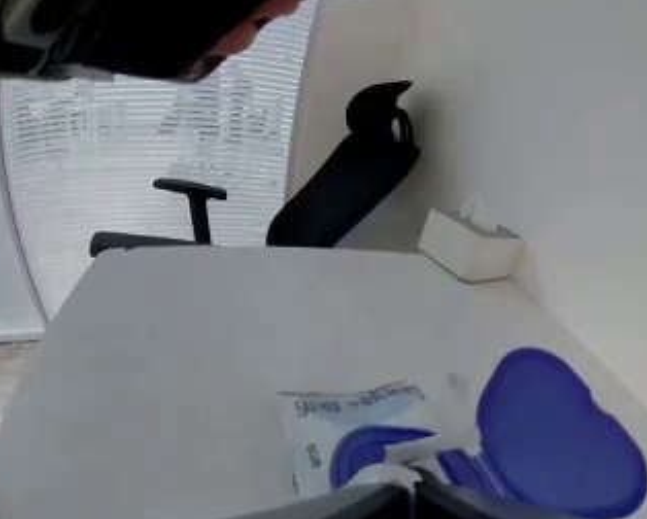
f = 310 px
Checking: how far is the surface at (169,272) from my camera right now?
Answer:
About 0.346 m.
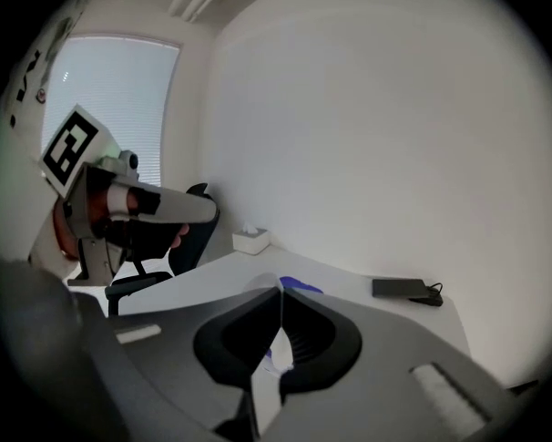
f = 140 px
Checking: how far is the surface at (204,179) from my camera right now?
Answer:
About 0.936 m.
